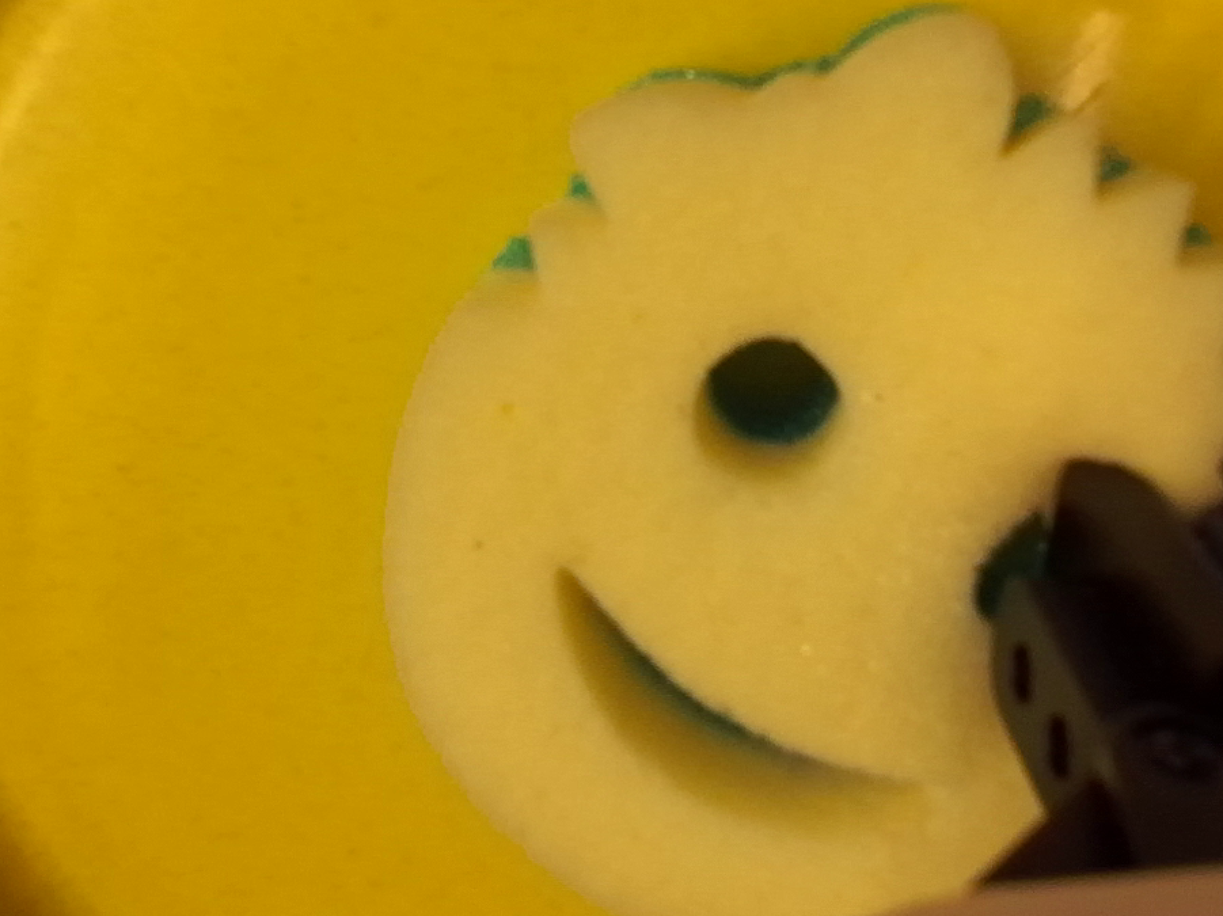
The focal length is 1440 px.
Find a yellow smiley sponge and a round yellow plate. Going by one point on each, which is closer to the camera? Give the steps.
Yellow smiley sponge: pixel (857, 301), depth: about 14.8 cm
Round yellow plate: pixel (133, 154), depth: about 17.6 cm
Comparison: 14.8 < 17.6
Answer: yellow smiley sponge
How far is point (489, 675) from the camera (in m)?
0.17
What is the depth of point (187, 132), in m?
0.17
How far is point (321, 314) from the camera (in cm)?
18.4
